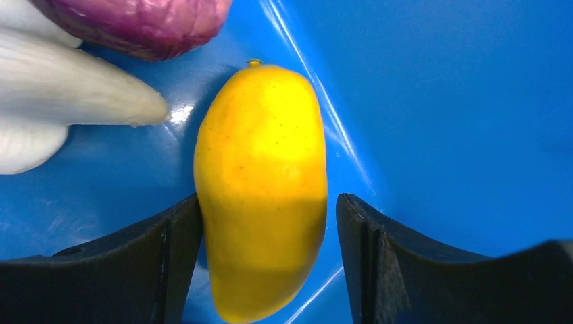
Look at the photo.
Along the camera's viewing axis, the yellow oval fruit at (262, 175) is 11.1 cm out.
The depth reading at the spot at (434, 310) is 6.0 cm.
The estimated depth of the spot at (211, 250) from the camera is 12.4 cm.
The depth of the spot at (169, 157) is 14.7 cm.
